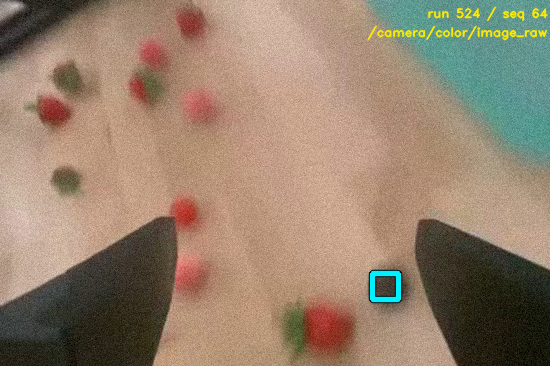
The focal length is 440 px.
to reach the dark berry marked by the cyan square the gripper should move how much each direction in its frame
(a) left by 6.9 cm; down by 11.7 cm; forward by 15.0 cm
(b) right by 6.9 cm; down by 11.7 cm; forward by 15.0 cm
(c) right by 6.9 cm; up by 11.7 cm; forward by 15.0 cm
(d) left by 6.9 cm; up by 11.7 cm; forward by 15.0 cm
b
